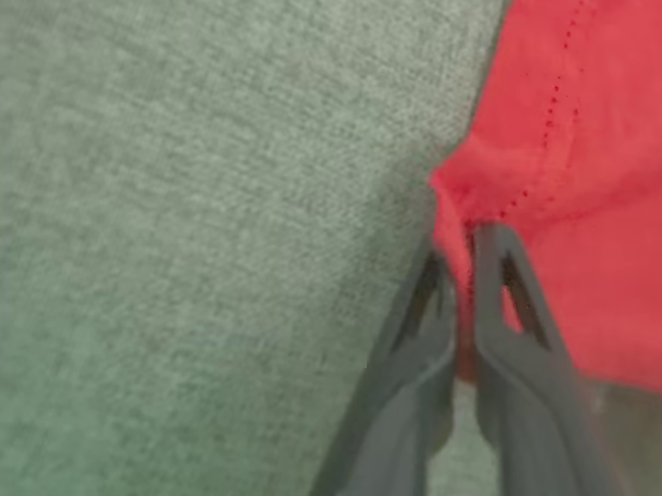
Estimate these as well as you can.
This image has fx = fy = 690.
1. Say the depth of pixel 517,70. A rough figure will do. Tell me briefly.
Close to 11 cm.
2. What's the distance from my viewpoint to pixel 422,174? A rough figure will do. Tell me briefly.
The camera is 11 cm from pixel 422,174.
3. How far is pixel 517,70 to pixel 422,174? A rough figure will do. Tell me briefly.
About 3 cm, straight-line.
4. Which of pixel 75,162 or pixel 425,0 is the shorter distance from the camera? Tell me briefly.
Pixel 75,162, by the look of it.
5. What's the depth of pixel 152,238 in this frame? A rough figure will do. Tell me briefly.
Roughly 9 cm from the viewpoint.
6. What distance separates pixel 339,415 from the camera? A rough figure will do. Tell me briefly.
Close to 10 cm.
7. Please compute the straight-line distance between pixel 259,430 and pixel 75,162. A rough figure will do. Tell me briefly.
About 4 cm.
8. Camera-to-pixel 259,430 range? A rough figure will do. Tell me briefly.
Somewhere near 10 cm.
